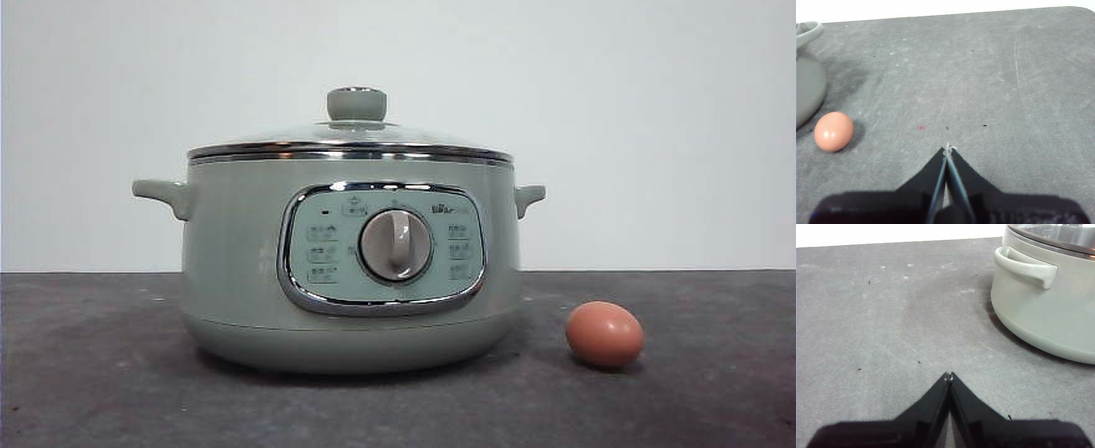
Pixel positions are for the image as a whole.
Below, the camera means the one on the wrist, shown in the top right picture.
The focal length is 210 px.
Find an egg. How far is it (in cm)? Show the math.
Position in the image: (834, 131)
Edge pixels: (824, 149), (842, 113)
Size in the image = sqrt((842 - 824)^2 + (149 - 113)^2) = 40 px
True size: about 5.1 cm
Distance from the camera = focal length * true size / size in the image = 210 * 5.1 / 40 = 26.8 cm
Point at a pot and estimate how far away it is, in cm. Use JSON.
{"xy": [807, 88], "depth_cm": 29.1}
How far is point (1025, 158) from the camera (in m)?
0.24
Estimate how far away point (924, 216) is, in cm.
6.2
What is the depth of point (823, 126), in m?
0.25
